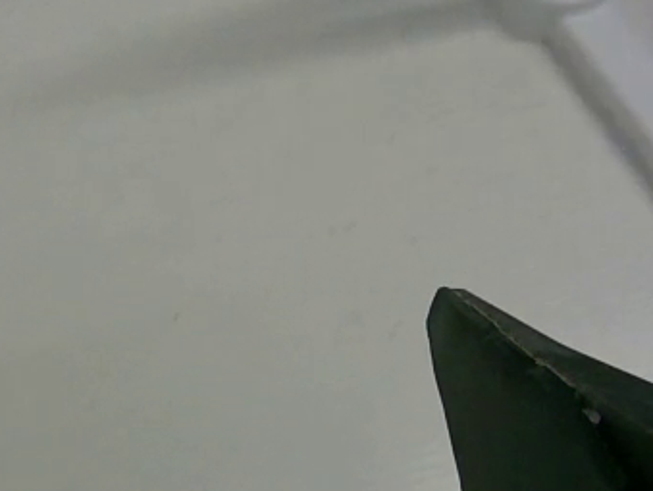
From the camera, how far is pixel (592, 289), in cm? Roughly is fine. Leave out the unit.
35

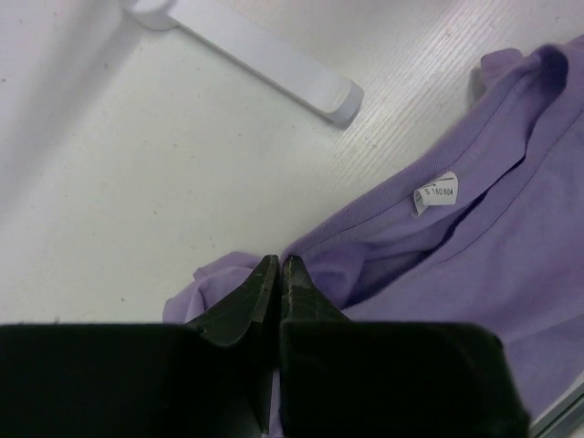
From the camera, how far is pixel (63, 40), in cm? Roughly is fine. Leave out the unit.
30

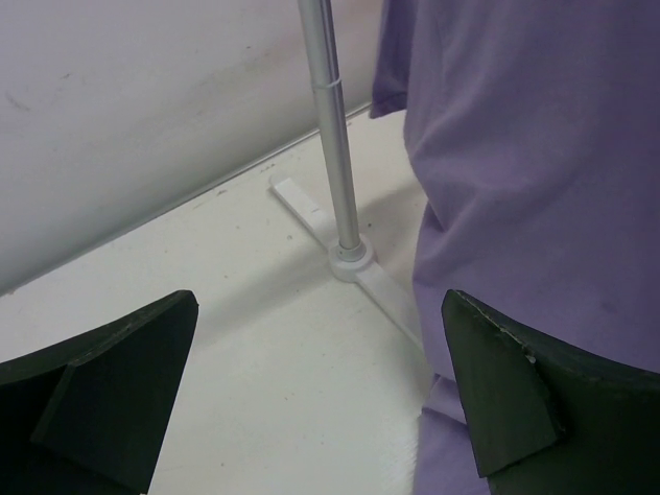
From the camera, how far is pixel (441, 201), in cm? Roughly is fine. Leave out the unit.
33

